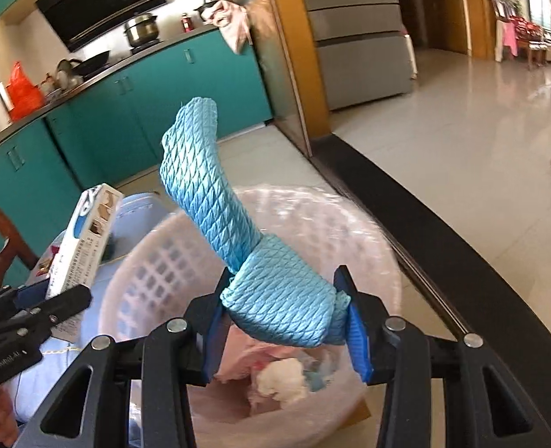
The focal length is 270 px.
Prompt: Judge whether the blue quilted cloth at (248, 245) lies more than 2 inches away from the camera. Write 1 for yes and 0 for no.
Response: 1

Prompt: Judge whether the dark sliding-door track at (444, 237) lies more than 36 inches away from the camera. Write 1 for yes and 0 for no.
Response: 0

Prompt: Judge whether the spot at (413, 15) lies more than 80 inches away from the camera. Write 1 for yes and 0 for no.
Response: 1

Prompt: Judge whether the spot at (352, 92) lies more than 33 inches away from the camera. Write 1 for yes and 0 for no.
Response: 1

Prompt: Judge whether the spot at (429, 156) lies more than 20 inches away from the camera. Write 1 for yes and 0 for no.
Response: 1

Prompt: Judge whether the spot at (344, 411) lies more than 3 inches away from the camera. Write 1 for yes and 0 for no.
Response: 1

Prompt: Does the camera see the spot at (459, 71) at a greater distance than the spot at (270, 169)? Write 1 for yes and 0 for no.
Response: 1

